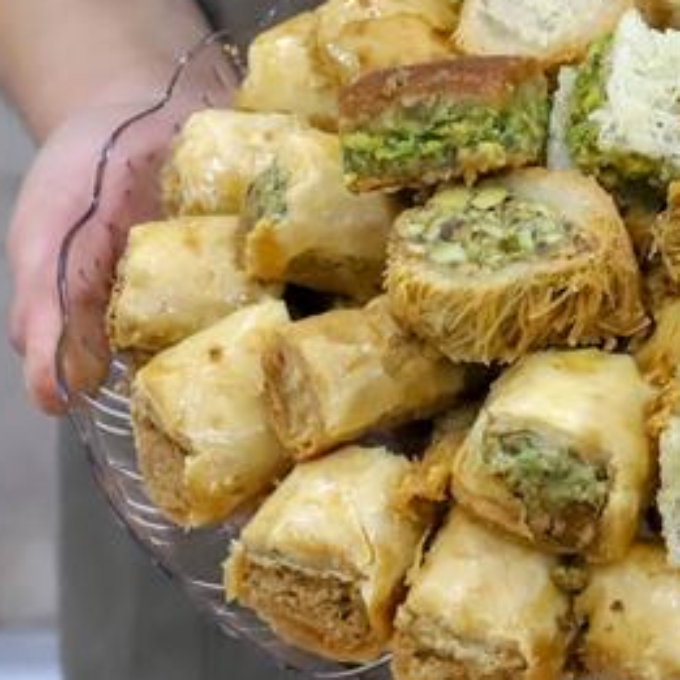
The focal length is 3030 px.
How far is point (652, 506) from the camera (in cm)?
76.2
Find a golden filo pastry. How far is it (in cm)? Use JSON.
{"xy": [514, 267], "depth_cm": 75.7}
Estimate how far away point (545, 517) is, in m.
0.748
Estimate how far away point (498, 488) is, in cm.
74.6
